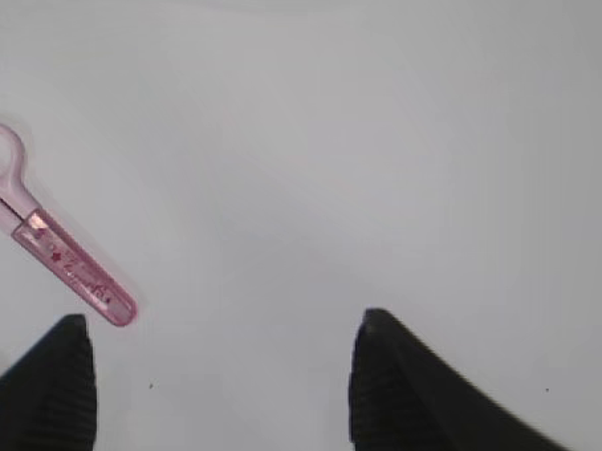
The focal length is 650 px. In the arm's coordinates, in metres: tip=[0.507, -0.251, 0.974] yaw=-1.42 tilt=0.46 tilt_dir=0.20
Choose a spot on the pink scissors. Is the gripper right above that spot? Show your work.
Pink scissors: pixel (5, 202)
Where the gripper would land: (222, 258)
Error right in the image: about -0.103 m
Error up in the image: about 0.028 m
Image right, in the arm's axes = (cos(yaw), sin(yaw)) = (cos(-1.42), sin(-1.42)) = (0.150, -0.989)
Image up, in the arm's axes = (-sin(yaw), cos(yaw)) = (0.989, 0.150)
Move = error right * image right + error up * image up = -0.103 * (0.150, -0.989) + 0.028 * (0.989, 0.150) = (0.012, 0.106) m
Target = tip + move = (0.507, -0.251) + (0.012, 0.106) = (0.519, -0.145) m
Length of the move = sqrt(0.012^2 + 0.106^2) = 0.107 m
Lined up (within 0.02 m)? 0.107 >= 0.02, so no
